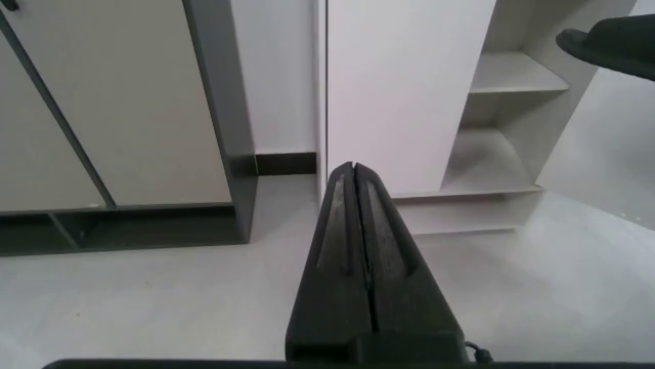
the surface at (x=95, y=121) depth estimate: 0.551 metres
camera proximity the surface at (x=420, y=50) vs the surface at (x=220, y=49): The surface at (x=420, y=50)
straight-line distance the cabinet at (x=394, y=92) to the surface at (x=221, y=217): 0.496 metres
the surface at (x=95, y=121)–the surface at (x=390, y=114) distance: 0.501 metres
